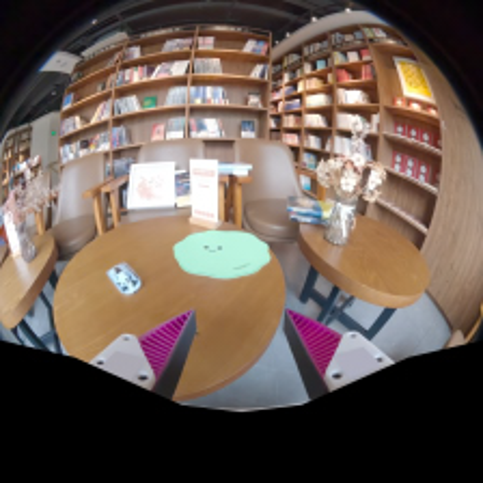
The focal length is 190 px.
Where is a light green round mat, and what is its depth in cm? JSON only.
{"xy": [223, 255], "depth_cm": 47.4}
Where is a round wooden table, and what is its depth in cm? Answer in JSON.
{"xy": [130, 324], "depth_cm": 26.8}
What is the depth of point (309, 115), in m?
2.44
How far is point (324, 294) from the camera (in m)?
1.08
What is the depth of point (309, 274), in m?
0.93
